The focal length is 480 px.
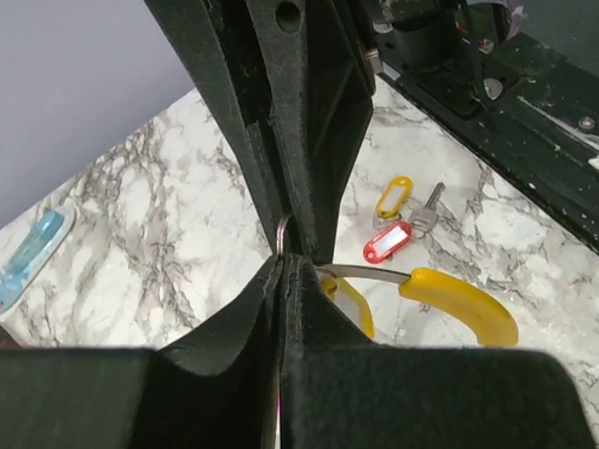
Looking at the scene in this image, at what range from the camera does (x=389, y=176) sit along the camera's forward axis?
18.13 inches

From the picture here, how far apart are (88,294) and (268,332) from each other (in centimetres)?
52.2

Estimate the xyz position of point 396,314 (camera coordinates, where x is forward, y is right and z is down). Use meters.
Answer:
(0.386, 0.079, 0.072)

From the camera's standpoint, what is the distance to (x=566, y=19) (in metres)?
0.465

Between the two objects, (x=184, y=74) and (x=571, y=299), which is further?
(x=184, y=74)

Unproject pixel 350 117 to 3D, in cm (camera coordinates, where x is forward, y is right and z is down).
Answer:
(18.8, 2.0, -4.3)

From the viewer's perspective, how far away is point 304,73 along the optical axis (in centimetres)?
14.6

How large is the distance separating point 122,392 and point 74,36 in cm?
70.3

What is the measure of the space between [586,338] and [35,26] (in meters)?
0.682

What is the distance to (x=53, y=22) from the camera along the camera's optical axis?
0.600 meters

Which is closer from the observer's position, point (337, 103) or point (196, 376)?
point (196, 376)

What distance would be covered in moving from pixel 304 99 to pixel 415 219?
0.968 feet

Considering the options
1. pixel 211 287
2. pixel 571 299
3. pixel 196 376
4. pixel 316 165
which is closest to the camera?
pixel 196 376

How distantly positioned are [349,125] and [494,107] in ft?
1.047

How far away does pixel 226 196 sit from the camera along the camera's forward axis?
54.2 cm

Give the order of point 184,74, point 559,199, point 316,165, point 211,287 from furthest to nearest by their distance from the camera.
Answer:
point 184,74
point 211,287
point 559,199
point 316,165

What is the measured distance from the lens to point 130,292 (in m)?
0.526

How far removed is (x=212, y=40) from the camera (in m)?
0.149

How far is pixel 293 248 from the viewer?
160 millimetres

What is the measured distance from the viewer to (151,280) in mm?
522

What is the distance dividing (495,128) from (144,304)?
1.298ft

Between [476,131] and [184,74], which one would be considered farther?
[184,74]

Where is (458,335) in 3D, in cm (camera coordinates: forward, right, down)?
(35.7, 12.0, 8.4)
